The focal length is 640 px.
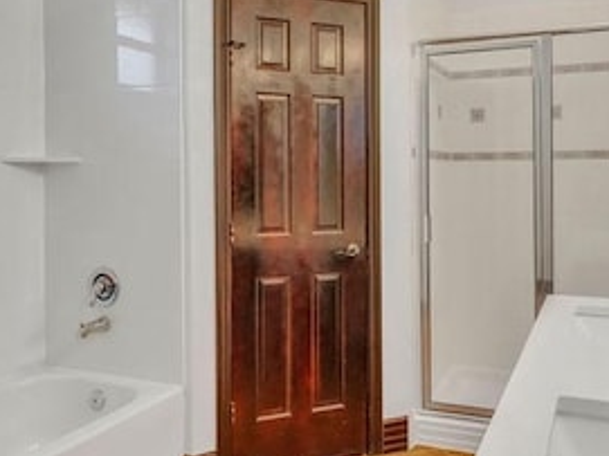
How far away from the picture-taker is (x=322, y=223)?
277 centimetres

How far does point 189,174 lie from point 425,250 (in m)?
1.17

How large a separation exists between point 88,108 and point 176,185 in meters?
0.56

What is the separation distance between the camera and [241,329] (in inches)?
106

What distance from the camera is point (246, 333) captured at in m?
2.69

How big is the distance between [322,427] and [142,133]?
1453 millimetres

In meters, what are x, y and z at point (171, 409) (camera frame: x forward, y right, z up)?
(2.56, -0.50, -0.69)

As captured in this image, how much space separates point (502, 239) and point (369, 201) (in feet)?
2.64

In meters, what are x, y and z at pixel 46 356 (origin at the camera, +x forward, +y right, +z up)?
(2.97, -1.13, -0.55)

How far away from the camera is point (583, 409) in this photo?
131cm

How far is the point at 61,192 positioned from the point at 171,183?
591 millimetres

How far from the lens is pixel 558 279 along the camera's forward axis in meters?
2.98

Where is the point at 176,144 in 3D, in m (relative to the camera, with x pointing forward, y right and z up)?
(2.55, -0.50, 0.33)

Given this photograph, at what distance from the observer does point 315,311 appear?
2.79 m

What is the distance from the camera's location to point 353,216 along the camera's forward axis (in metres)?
2.80

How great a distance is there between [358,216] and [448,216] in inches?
21.8

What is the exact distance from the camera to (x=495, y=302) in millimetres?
3207

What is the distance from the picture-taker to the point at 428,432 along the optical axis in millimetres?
2981
